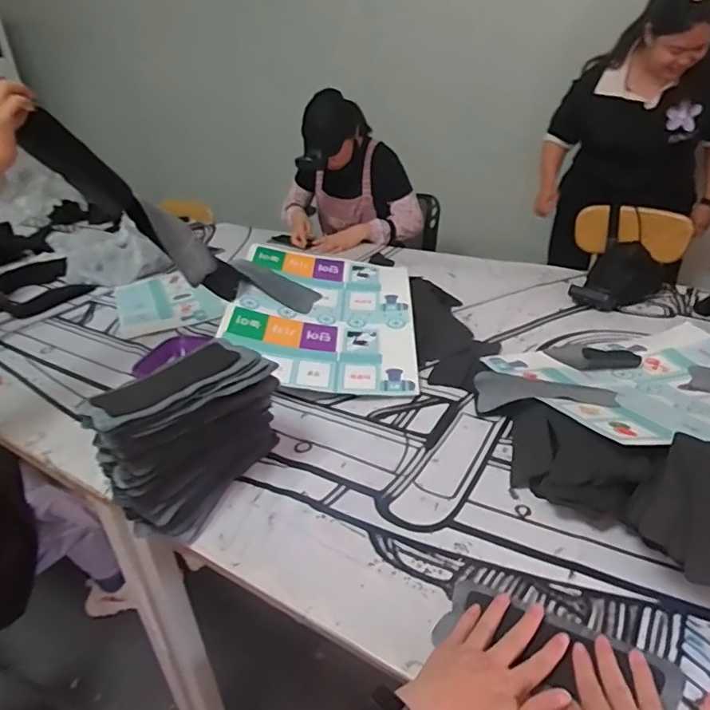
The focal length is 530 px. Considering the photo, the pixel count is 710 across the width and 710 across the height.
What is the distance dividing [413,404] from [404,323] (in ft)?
0.814

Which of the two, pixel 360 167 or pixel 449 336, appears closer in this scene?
pixel 449 336

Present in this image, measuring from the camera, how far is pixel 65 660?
1.583 m

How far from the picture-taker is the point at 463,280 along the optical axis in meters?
1.510

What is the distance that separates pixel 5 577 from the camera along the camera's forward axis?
3.478 feet

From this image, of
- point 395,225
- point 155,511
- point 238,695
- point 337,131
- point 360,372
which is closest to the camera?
point 155,511

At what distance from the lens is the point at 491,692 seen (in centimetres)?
47.6

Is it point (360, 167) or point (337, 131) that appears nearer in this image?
point (337, 131)

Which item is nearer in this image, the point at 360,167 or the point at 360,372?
the point at 360,372

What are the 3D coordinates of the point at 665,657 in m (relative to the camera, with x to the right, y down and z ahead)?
(0.315, 0.307, 0.537)

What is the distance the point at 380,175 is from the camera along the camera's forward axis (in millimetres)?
1893

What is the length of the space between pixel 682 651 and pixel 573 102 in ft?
6.377

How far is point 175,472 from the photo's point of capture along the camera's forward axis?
0.714 meters

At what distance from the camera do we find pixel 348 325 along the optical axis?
3.772 ft

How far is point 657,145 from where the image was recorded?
1.915 m

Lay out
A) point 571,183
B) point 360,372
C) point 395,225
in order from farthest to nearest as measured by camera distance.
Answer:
point 571,183 > point 395,225 > point 360,372

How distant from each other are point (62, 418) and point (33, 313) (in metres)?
0.696

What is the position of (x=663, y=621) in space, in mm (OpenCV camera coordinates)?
(331, 286, 568)

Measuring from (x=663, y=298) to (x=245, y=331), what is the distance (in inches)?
39.37

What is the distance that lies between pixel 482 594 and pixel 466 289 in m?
0.962

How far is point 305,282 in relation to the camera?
1254 mm

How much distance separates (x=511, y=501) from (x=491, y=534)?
0.223 feet

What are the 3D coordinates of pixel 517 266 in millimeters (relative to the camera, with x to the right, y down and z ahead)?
(488, -265, 1590)
